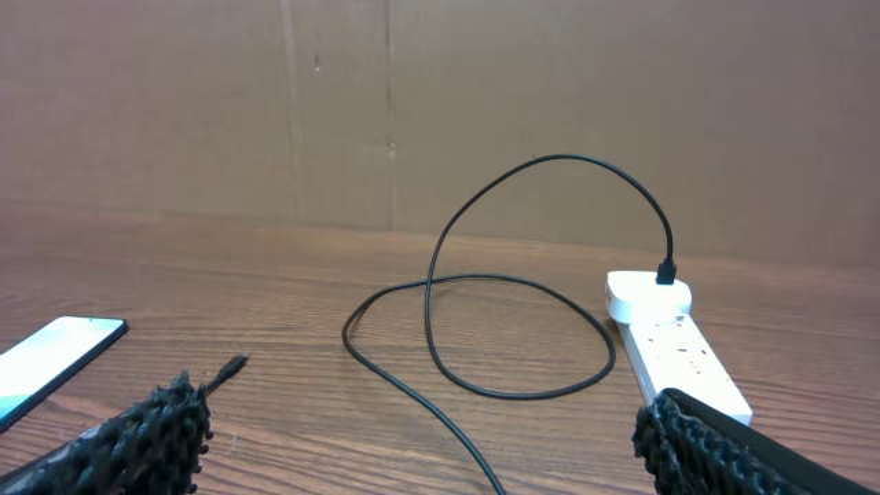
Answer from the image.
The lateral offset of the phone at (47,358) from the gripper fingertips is three hundred thirty-six millimetres to the left.
